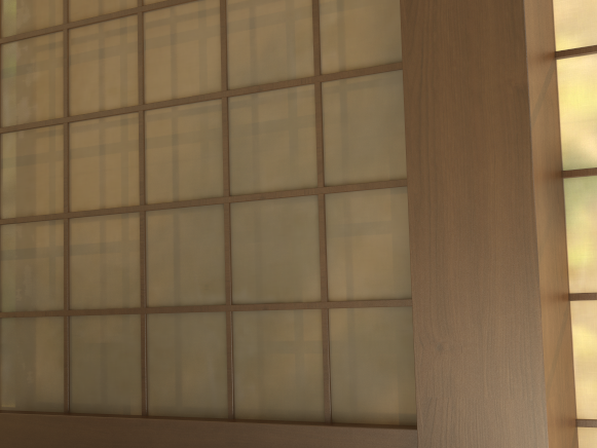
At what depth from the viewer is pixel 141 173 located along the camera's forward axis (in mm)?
2280

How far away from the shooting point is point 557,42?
1848mm

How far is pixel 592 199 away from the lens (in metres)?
1.79

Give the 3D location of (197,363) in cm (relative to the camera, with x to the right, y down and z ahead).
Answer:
(-23, 32, 216)

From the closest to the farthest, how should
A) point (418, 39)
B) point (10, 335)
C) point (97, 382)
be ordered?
1. point (418, 39)
2. point (97, 382)
3. point (10, 335)

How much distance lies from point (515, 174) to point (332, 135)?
0.48 m

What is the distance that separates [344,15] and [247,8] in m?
0.27

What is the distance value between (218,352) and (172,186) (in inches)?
16.5

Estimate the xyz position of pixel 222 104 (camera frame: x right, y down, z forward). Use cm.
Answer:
(-18, -28, 216)

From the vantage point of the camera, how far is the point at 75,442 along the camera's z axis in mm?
2290

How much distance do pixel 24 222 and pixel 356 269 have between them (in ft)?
3.31

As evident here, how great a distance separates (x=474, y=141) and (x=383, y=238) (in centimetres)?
32

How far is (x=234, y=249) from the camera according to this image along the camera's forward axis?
2.13m

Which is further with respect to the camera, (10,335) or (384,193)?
(10,335)

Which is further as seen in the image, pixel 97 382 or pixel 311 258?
pixel 97 382

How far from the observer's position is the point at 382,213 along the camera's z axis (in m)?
1.92

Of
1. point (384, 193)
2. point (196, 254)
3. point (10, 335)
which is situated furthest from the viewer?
point (10, 335)

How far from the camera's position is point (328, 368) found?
1.97m

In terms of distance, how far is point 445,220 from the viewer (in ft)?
5.73

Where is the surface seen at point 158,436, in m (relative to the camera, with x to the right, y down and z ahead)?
(-0.32, 0.49, 2.15)

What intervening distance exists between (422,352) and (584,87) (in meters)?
0.63

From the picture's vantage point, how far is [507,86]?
1691 mm

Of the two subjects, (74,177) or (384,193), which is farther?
(74,177)
